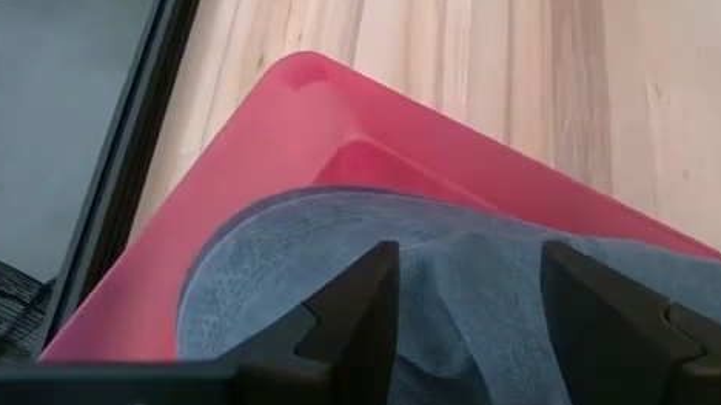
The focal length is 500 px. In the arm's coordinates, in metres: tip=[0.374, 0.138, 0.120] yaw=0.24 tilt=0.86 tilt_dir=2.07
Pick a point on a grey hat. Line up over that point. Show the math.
Grey hat: pixel (455, 268)
Going straight down, the gripper lands at: (496, 298)
Error right in the image ≈ -0.010 m
Error up in the image ≈ 0.009 m
Image right, in the arm's axes = (cos(yaw), sin(yaw)) = (cos(0.24), sin(0.24)) = (0.971, 0.238)
Image up, in the arm's axes = (-sin(yaw), cos(yaw)) = (-0.238, 0.971)
Move = error right × image right + error up × image up = -0.010 × (0.971, 0.238) + 0.009 × (-0.238, 0.971) = (-0.012, 0.006) m
New position = tip + move = (0.374, 0.138) + (-0.012, 0.006) = (0.362, 0.144) m
Length of the move = √((-0.012)² + 0.006²) = 0.013 m
Lined up already (within 0.02 m)? 0.013 < 0.02, so yes
